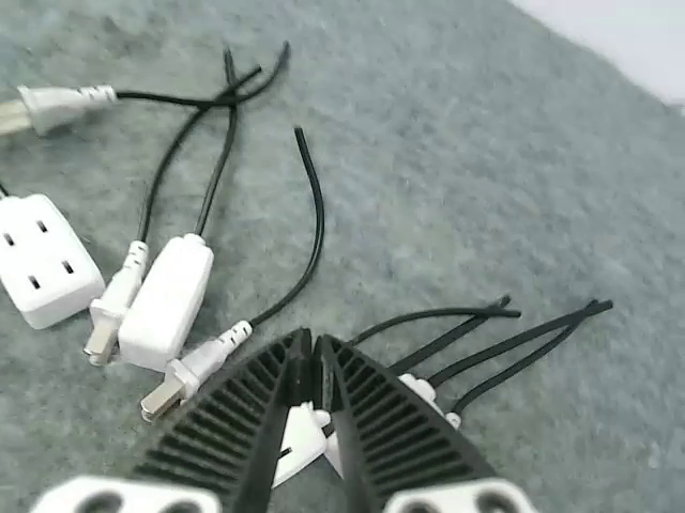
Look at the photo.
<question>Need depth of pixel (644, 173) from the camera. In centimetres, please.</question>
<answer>36.5</answer>
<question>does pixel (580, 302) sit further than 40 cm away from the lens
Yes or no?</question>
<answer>no</answer>
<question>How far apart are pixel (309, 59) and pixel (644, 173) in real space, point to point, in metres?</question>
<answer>0.262</answer>
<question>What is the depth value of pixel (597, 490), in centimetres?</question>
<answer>24.1</answer>
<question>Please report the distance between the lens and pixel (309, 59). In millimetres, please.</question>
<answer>303</answer>
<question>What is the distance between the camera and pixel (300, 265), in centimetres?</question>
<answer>24.0</answer>
